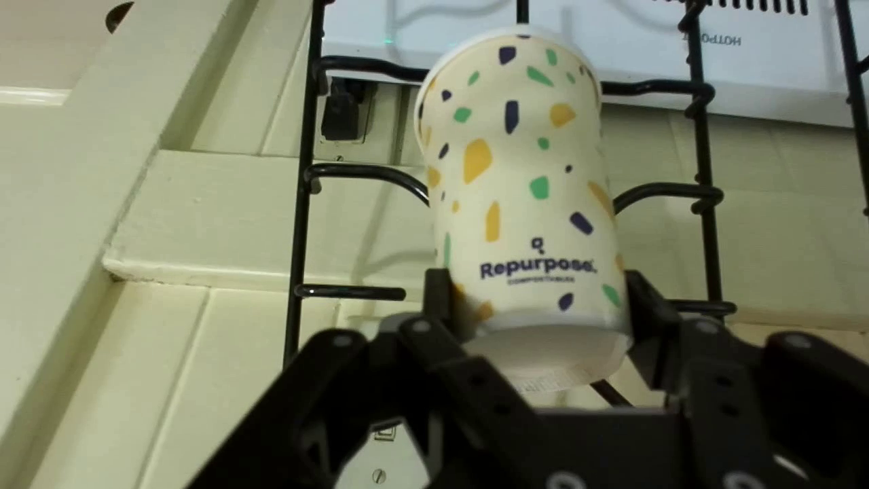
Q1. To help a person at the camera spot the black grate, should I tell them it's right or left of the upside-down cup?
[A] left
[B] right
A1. A

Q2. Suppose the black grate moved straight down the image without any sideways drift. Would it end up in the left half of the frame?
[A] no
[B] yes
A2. B

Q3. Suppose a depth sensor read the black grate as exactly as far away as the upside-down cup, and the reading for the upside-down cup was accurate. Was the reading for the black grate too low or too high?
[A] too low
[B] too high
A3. A

